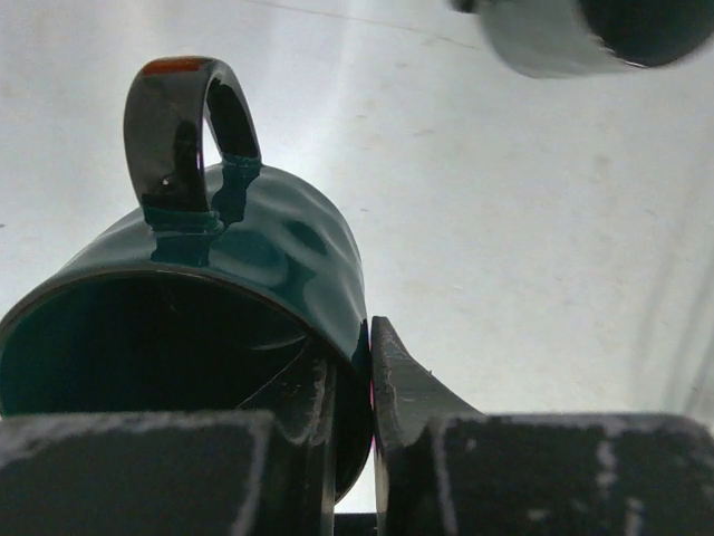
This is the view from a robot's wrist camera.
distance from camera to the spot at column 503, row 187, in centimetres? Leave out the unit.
29.1
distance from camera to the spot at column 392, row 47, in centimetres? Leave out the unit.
25.5
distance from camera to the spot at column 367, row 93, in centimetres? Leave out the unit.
25.8
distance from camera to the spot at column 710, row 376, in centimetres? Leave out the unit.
38.0
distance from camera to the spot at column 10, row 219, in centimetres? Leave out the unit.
23.6
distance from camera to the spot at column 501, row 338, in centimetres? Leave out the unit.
32.2
